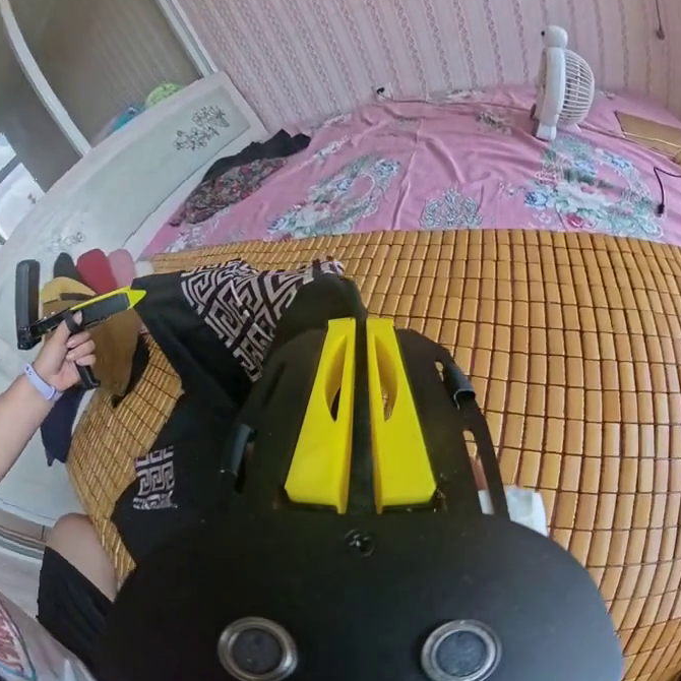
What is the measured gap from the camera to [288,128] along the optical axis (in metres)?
1.275

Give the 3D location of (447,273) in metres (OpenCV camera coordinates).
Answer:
(0.159, -0.098, 0.398)

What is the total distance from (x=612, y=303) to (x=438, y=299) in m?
0.249

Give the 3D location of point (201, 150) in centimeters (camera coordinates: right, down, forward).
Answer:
(-70.4, -90.9, 112.6)

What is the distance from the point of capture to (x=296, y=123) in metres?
1.282

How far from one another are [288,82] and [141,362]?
4.769 feet

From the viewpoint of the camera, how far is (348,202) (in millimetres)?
613

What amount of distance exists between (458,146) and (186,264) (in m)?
0.837

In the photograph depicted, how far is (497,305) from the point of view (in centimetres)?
34.2

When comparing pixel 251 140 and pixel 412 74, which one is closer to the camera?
pixel 412 74

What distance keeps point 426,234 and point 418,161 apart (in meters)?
0.307

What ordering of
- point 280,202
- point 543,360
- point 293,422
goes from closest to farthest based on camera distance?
point 293,422
point 543,360
point 280,202

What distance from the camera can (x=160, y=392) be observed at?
1.695 feet

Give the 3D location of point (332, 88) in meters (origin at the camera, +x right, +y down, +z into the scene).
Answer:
(-0.062, -1.209, 1.055)

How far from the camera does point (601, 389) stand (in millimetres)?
235

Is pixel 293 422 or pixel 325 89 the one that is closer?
pixel 293 422

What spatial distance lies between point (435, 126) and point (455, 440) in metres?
0.961

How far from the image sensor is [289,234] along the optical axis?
0.636 m

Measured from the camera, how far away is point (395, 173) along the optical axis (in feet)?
2.013

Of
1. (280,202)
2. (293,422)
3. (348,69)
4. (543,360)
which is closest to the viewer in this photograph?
(293,422)

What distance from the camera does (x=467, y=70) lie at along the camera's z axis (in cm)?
76.4

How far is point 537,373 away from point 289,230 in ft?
1.933
